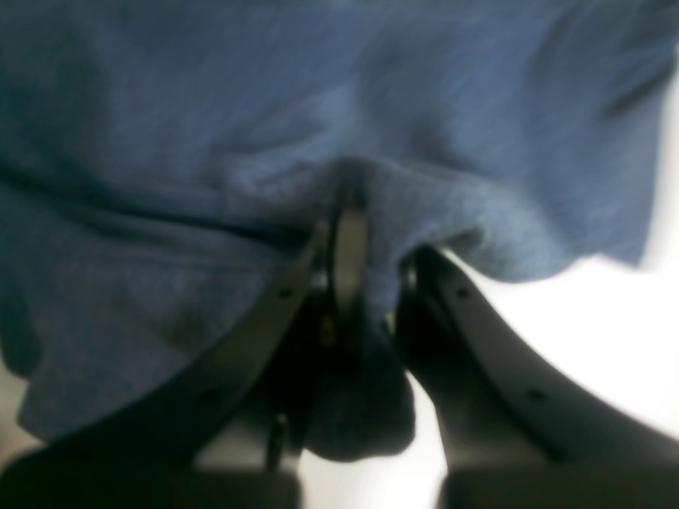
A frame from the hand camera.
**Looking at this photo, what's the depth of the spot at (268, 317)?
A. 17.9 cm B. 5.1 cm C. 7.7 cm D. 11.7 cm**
C

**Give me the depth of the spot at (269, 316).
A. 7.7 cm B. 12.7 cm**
A

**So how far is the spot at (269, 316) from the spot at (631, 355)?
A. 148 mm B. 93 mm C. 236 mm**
C

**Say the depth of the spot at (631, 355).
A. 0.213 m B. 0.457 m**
A

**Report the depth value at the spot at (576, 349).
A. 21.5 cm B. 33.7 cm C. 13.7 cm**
A

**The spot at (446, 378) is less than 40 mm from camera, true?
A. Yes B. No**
B

